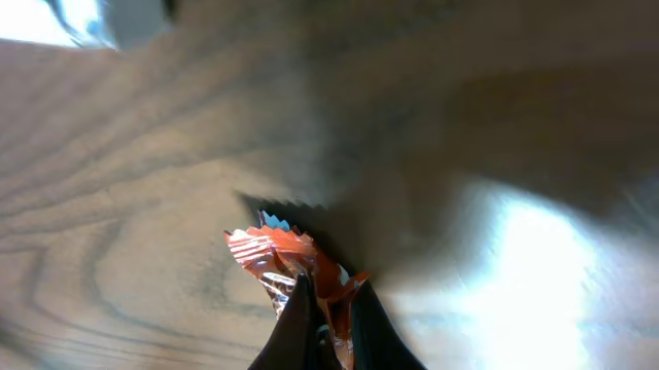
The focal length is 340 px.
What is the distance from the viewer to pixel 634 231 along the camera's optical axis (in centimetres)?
6.3

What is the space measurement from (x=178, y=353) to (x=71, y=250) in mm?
77

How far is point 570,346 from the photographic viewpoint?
0.08m

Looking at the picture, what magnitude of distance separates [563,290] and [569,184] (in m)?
0.03

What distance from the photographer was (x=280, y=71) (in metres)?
0.07

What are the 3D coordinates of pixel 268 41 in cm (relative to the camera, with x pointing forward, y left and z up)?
(6.7, 1.2, 2.8)

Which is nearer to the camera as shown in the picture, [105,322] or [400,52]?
[400,52]

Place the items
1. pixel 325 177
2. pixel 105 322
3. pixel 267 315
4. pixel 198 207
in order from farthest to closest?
1. pixel 105 322
2. pixel 267 315
3. pixel 198 207
4. pixel 325 177

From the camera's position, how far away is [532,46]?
2.05 inches

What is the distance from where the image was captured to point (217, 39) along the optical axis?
70 mm

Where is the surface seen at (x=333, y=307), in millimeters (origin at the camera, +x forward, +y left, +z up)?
(77, -2, -29)

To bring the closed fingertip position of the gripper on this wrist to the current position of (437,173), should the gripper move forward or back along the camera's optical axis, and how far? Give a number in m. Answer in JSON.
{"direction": "back", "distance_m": 0.025}

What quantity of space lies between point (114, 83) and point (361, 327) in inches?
3.36

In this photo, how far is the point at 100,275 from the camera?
0.528 ft

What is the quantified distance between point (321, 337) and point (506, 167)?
50 mm

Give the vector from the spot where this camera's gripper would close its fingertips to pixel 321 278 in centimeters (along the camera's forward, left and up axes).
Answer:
(-0.5, 0.1, 0.9)

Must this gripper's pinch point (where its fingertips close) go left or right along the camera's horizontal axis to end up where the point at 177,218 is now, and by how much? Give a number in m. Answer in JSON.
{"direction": "left", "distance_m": 0.050}

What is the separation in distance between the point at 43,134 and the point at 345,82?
109mm

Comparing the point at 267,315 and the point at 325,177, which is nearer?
the point at 325,177

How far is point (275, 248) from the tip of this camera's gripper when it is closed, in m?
0.02

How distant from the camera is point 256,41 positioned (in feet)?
0.22

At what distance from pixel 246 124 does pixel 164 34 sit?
26 millimetres

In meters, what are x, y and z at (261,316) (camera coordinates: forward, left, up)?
(0.129, 0.025, -0.051)

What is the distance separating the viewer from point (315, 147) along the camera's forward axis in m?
0.08

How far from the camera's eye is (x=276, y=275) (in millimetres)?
101

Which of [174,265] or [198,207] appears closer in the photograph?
[198,207]

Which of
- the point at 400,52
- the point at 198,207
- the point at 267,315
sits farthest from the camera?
the point at 267,315
